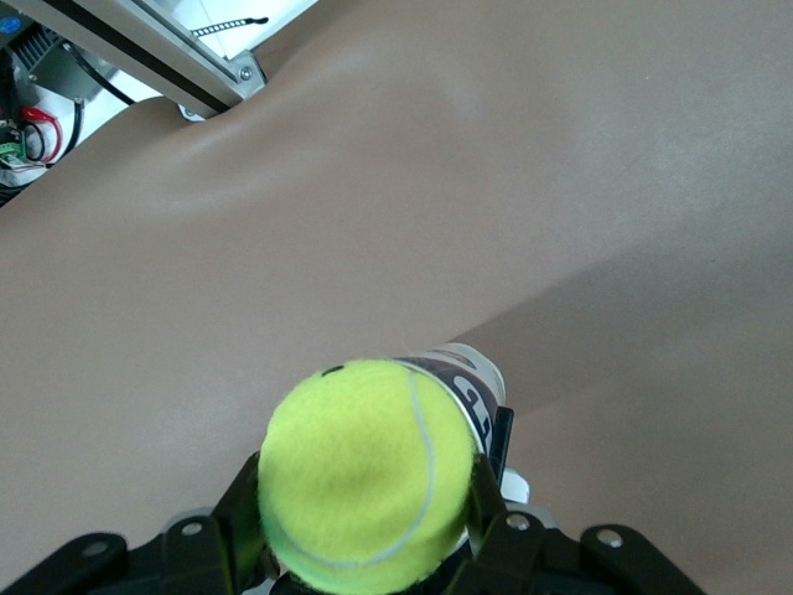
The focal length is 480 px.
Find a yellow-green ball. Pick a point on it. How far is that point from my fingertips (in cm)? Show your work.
Where the fingertips would meet: pixel (367, 474), depth ≈ 16.4 cm
Yellow-green ball: pixel (367, 455), depth ≈ 12.6 cm
Forward = object depth - fingertip depth = 12.6 - 16.4 = -3.8 cm
Right of the fingertips ≈ 0.2 cm
Down from the fingertips ≈ -1.9 cm
Distance = sqrt(forward^2 + right^2 + down^2) = sqrt((-3.8)^2 + 0.2^2 + (-1.9)^2) = 4.3 cm
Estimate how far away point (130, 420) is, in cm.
43.4
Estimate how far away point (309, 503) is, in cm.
12.3
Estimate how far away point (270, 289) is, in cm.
40.5
